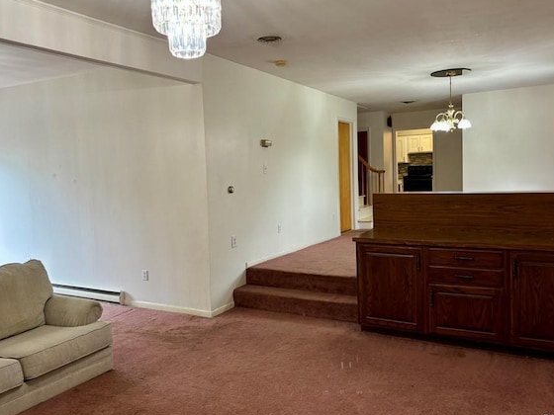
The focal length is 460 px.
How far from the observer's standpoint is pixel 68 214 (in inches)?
224

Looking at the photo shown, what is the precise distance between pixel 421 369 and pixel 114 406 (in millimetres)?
2186

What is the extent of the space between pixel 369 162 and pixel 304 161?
4.17 meters

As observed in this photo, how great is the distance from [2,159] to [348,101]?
5.53 metres

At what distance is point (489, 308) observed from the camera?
368cm

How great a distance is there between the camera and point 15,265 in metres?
3.54

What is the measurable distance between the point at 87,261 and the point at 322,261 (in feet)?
9.38

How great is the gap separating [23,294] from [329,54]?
3.57 m

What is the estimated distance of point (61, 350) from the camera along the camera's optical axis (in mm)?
3117

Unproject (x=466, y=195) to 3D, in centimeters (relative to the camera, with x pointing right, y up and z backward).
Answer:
(164, 11, -401)

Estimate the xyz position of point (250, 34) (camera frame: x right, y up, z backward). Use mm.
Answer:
(-228, 1504, -3944)

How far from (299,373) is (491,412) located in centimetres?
128

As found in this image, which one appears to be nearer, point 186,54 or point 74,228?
point 186,54

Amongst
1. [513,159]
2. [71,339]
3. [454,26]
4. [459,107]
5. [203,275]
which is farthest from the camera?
[459,107]

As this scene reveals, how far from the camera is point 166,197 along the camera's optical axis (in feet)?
16.1

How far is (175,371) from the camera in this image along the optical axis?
3.54 metres

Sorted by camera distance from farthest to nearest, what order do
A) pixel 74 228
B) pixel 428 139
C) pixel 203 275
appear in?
pixel 428 139 → pixel 74 228 → pixel 203 275

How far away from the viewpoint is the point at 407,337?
161 inches

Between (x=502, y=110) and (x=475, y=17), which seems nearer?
(x=475, y=17)

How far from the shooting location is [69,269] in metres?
5.74

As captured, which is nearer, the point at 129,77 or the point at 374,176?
the point at 129,77

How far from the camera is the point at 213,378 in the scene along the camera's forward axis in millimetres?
3392

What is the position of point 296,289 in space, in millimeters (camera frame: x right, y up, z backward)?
(213, -907, -5153)
